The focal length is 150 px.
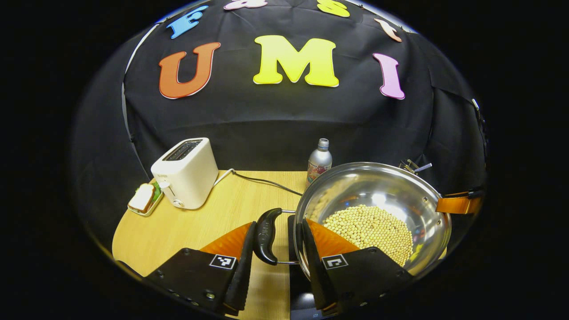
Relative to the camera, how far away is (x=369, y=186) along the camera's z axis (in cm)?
23.1

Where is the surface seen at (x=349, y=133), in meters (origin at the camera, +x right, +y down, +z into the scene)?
(0.281, -0.144, 0.548)

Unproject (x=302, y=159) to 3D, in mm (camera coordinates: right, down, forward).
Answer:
(84, -16, 618)

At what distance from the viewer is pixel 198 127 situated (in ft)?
1.616

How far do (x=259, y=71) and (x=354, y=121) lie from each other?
44.2cm

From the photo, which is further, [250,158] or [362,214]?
[250,158]

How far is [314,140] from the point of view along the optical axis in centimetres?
57.2

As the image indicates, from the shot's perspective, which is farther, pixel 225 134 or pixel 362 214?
pixel 225 134

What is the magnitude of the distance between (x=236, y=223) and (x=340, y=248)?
0.284 meters

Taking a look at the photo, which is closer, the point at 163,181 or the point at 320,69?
the point at 163,181

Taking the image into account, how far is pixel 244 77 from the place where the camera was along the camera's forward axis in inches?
16.60

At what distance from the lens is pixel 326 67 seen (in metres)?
0.413

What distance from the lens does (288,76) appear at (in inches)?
17.15

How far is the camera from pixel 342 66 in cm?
40.4

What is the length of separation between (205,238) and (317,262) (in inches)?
11.70

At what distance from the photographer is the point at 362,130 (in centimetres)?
53.7

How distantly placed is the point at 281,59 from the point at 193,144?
1.509 feet

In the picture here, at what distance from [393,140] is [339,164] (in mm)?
322

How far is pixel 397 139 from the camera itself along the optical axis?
0.531 metres

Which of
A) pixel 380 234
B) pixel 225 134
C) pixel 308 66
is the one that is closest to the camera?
pixel 380 234

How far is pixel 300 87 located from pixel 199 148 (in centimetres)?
42.1

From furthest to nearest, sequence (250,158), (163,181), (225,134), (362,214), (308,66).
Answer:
1. (250,158)
2. (225,134)
3. (308,66)
4. (163,181)
5. (362,214)

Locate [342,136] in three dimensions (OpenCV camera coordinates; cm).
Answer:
(24.7, -12.7, 55.8)
